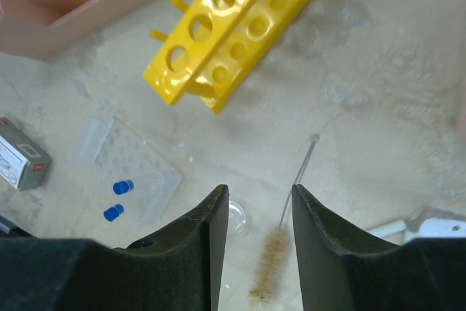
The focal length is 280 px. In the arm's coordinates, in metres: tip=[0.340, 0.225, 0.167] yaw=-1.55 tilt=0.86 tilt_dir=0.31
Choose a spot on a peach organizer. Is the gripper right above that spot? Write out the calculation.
Peach organizer: at (32, 27)
Where the gripper would land: (307, 162)
Offset right in the image ≈ -0.315 m
Offset up in the image ≈ 0.155 m
Image right, in the arm's axes = (cos(yaw), sin(yaw)) = (cos(-1.55), sin(-1.55)) = (0.021, -1.000)
Image up, in the arm's axes = (-sin(yaw), cos(yaw)) = (1.000, 0.021)
Move = offset right · image right + offset up · image up = -0.315 · (0.021, -1.000) + 0.155 · (1.000, 0.021) = (0.148, 0.318) m
New position = tip + move = (0.340, 0.225) + (0.148, 0.318) = (0.488, 0.543) m
Length of the move = √(0.148² + 0.318²) = 0.351 m
Lined up (within 0.02 m)? 0.351 ≥ 0.02, so no
